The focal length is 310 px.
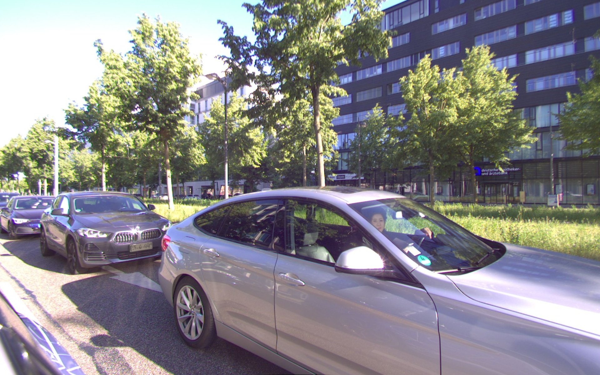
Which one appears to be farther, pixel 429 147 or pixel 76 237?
pixel 429 147

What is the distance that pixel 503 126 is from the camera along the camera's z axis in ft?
79.1

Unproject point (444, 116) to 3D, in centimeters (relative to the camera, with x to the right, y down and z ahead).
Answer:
(823, -374, 1717)

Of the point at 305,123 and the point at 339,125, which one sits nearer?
the point at 305,123

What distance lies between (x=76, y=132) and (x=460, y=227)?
26.5 meters

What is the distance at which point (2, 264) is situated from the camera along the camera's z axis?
22.1 feet

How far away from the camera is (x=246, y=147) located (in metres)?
30.0

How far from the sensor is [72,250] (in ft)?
18.6

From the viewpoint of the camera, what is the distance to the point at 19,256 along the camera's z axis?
7652 mm

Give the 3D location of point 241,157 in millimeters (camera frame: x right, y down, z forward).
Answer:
(-5354, -2852, 31026)

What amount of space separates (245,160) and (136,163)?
71.0 ft

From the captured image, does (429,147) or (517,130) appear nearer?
(429,147)

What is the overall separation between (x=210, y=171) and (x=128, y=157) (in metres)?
12.3

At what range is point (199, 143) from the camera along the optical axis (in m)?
31.7

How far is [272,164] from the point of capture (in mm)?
48135

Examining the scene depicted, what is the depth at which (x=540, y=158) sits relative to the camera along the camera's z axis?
3474cm

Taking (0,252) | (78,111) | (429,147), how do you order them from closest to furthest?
(0,252) → (429,147) → (78,111)

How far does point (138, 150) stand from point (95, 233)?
4126 cm

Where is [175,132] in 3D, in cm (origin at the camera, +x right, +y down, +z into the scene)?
(-624, -275, 1627)

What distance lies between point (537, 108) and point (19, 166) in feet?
215

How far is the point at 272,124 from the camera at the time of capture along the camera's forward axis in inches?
472

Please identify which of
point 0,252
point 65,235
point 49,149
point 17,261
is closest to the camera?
point 65,235

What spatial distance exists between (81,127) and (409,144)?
2261 cm
